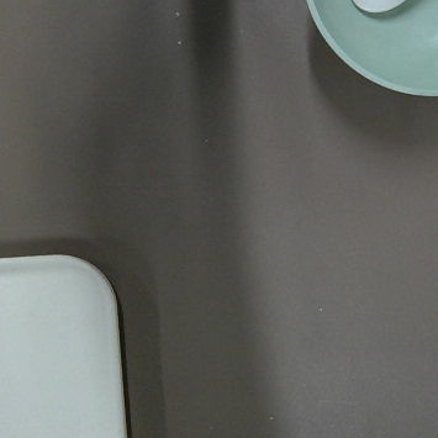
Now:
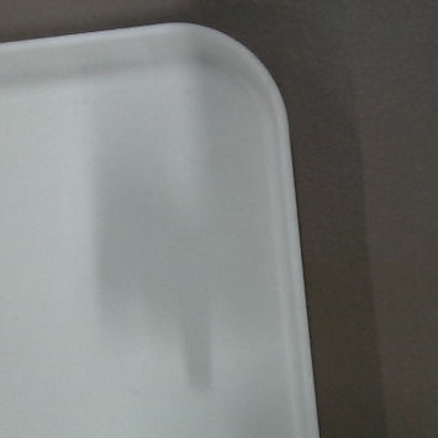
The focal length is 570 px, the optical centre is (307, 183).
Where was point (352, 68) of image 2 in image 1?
[152, 272]
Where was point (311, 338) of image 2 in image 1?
[129, 412]
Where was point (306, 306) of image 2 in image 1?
[126, 395]
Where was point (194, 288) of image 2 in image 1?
[66, 384]
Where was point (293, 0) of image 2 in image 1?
[122, 235]
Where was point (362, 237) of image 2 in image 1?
[156, 359]
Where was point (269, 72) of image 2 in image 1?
[109, 272]
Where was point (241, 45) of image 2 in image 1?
[94, 258]
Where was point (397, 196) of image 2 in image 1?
[175, 339]
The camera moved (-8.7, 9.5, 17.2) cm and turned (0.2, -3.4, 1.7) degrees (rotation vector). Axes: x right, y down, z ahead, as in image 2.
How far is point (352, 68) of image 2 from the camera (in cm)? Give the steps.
Match in image 1: (152, 272)
Lens distortion: small
With the camera's turn undone = (152, 272) rotated by (-0.2, 3.4, -1.7) degrees = (190, 277)
Shift in y = 277 - 68 = 209 px
Pixels from centre = 277 - 183 = 94 px
Depth = (focal length * move down - pixels from centre * move ahead) / shift = (570 * 9.5 - 94 * 17.2) / 209 = (5415 - 1616.8) / 209 = 3798.2 / 209 = 18.2 cm
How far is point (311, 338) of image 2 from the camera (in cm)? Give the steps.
Match in image 1: (129, 412)
Lens distortion: small
With the camera's turn undone = (129, 412) rotated by (-0.2, 3.4, -1.7) degrees = (172, 415)
Shift in x = 172 - 311 = -139 px
Pixels from centre = 172 - 307 = -135 px
Depth = (focal length * move right - pixels from centre * move ahead) / shift = (570 * (-8.7) - (-135) * 17.2) / (-139) = (-4959 - (-2322)) / (-139) = -2637 / (-139) = 19.0 cm
